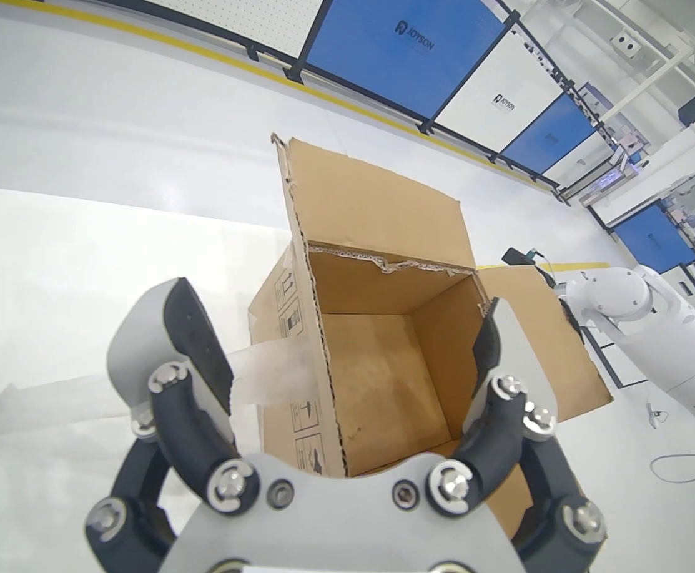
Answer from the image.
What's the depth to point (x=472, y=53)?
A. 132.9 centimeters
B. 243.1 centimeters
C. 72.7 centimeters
B
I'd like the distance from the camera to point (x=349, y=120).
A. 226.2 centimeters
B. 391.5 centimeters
A
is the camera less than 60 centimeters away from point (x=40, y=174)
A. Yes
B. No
B
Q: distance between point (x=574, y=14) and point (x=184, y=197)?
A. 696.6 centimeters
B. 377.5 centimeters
A
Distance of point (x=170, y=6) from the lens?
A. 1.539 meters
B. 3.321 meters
A
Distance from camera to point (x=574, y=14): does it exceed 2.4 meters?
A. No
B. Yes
B
